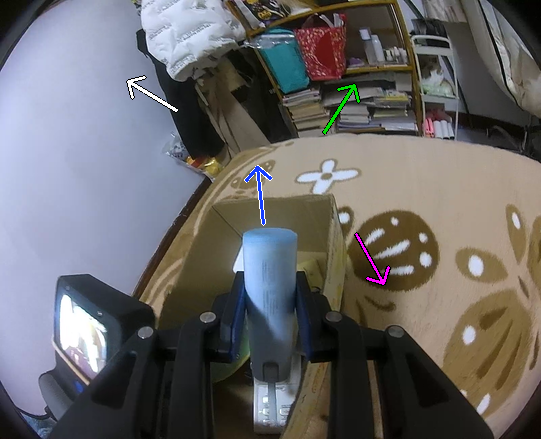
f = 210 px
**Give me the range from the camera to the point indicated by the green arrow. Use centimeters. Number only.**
79.7

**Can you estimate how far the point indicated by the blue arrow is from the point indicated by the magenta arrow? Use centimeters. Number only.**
37.8

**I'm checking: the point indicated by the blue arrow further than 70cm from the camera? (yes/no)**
No

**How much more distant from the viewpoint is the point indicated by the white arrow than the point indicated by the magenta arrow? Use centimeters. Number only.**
53.1

